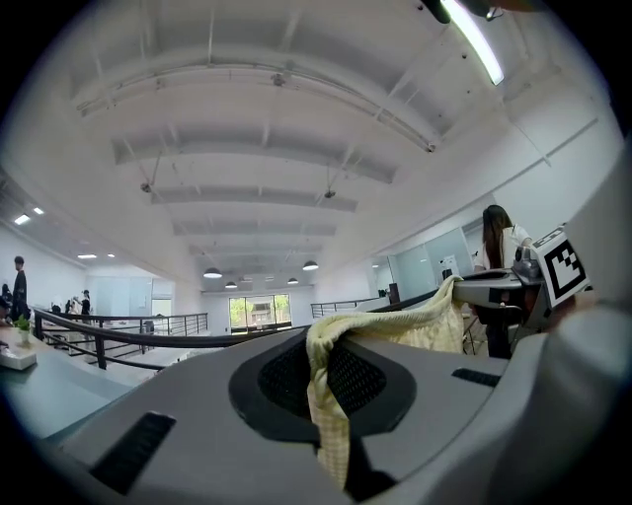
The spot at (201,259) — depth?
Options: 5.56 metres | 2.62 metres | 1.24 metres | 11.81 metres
5.56 metres

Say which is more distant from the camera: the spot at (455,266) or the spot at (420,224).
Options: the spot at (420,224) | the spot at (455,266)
the spot at (455,266)

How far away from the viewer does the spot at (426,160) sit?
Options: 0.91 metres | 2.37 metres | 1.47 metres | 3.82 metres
2.37 metres

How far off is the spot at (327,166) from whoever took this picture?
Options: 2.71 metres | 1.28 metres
2.71 metres

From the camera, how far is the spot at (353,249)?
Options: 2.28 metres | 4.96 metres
4.96 metres

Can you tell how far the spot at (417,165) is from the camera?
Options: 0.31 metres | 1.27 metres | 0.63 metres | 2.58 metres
2.58 metres

